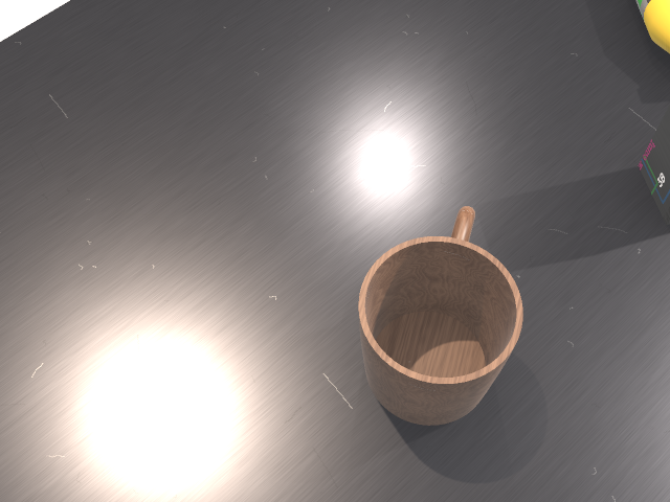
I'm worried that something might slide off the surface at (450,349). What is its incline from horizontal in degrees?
0°
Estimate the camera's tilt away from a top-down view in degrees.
30°
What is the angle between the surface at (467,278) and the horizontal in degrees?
87°
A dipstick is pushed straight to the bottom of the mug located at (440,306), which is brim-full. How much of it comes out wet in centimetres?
8 centimeters
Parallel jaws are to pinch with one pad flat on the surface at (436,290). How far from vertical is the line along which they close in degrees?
86°
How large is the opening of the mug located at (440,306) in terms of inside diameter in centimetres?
8 centimeters
